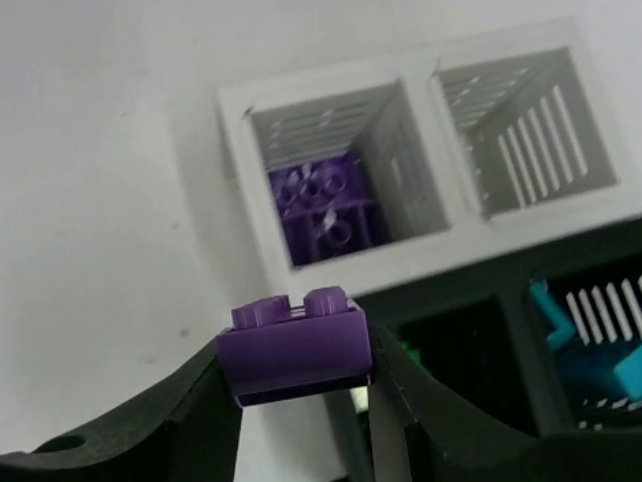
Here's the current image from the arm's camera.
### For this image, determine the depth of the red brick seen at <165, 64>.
I can't see the red brick here.

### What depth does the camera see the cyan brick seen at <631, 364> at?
Measured from the camera, the cyan brick seen at <631, 364> is 260mm away.

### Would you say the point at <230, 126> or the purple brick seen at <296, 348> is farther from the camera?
Comparing the purple brick seen at <296, 348> and the point at <230, 126>, the more distant object is the point at <230, 126>.

